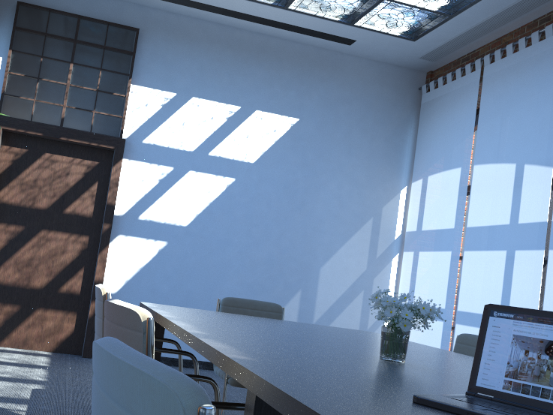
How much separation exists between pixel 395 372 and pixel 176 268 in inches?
210

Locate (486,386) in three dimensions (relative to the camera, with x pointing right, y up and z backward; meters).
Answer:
(0.58, -0.49, -1.87)

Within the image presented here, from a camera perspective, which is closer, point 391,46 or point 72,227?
point 72,227

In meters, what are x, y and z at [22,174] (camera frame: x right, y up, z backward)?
(-2.76, 0.36, -7.10)

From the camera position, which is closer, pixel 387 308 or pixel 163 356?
pixel 387 308

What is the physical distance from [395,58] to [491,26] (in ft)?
4.83

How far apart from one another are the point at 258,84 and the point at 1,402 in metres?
4.79

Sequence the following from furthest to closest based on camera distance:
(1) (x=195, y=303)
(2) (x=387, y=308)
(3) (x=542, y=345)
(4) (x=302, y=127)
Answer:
(4) (x=302, y=127), (1) (x=195, y=303), (2) (x=387, y=308), (3) (x=542, y=345)

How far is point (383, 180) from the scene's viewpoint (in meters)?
8.34

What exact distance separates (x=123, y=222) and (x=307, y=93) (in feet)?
8.87

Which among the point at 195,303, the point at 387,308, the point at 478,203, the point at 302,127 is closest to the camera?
the point at 387,308

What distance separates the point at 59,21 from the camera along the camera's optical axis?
724cm

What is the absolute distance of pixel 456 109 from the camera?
25.1 feet

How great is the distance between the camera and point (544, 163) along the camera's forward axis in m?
6.09

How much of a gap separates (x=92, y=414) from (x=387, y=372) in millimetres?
1380

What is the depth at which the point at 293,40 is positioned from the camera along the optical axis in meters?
8.10

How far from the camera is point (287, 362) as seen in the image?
2.21m

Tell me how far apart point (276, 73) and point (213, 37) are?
0.86 meters

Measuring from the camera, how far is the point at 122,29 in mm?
7442

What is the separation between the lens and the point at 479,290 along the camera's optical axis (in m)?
6.65

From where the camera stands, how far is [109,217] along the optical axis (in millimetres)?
7207

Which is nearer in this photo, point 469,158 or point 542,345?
point 542,345

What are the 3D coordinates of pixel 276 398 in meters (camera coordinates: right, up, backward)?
(0.00, -0.46, -1.60)
